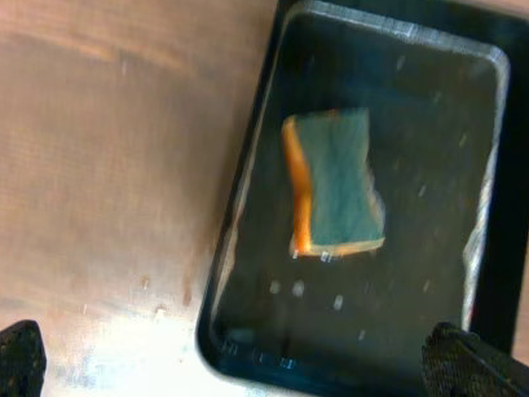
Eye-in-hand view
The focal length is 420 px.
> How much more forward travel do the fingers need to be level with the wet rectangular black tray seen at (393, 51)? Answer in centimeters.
25.4 cm
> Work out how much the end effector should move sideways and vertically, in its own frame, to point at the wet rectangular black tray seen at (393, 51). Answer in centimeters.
11.7 cm right and 3.2 cm up
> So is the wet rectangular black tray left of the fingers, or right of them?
Right
